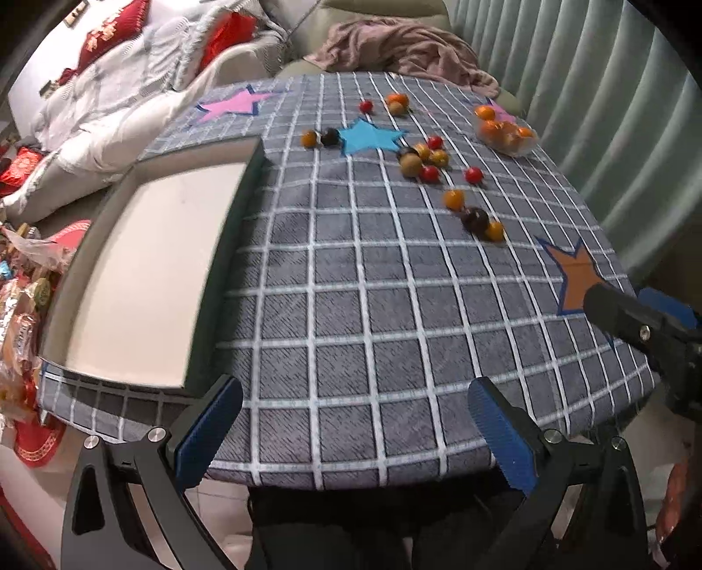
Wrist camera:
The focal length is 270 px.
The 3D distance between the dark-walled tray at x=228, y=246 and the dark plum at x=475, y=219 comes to 22.4 centimetres.
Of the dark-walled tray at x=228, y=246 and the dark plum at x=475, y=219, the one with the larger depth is the dark plum.
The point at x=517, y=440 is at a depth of 6.6 centimetres.
